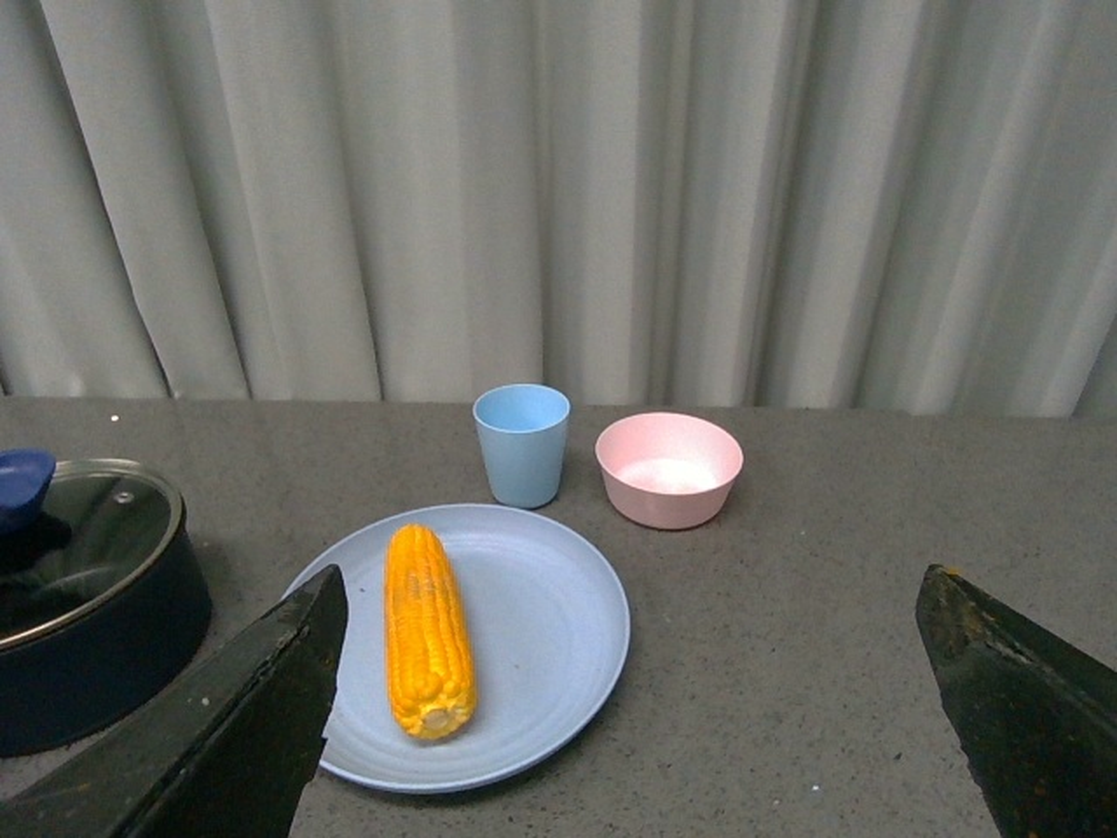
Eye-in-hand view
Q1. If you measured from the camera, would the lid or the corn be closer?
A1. corn

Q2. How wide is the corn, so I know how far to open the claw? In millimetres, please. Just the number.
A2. 45

